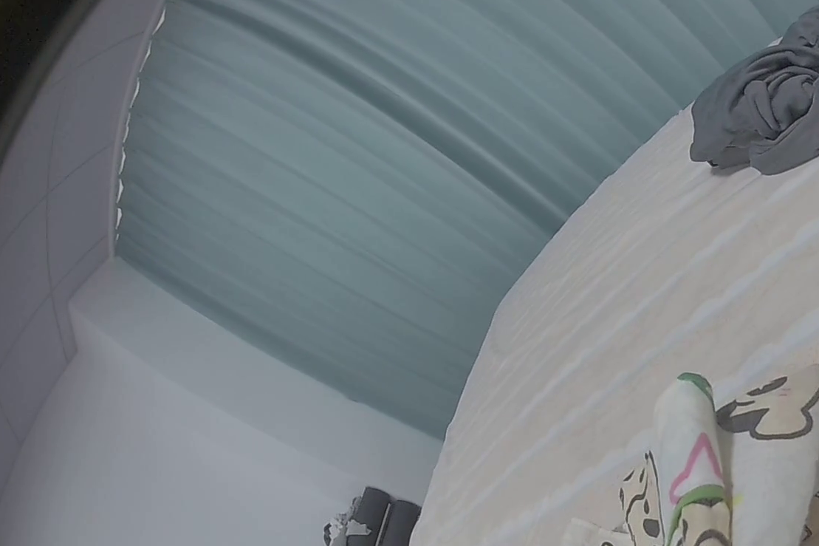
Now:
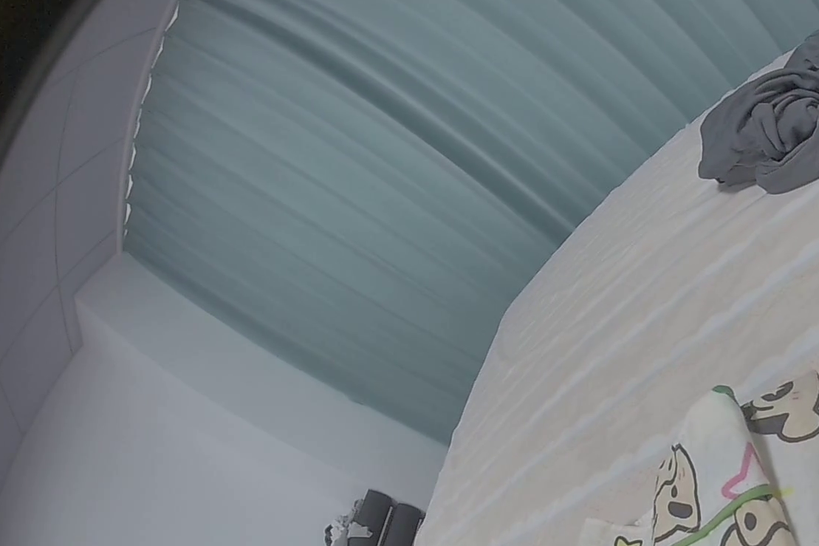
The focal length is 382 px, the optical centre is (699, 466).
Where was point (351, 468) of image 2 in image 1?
[350, 466]
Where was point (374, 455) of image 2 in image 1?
[372, 453]
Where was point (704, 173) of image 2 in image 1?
[696, 155]
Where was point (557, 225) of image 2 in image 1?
[553, 218]
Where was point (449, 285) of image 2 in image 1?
[442, 279]
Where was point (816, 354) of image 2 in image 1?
[815, 340]
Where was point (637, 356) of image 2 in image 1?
[628, 346]
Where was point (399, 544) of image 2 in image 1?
[397, 541]
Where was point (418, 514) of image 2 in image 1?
[415, 511]
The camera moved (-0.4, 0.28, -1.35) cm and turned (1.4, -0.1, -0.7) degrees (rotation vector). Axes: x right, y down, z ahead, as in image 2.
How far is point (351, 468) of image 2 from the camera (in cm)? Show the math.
In image 1: (350, 466)
Lens distortion: too large to triangulate
Depth ≈ 161.7 cm
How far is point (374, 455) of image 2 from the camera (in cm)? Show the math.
In image 1: (372, 453)
Lens distortion: too large to triangulate
Depth ≈ 174.2 cm
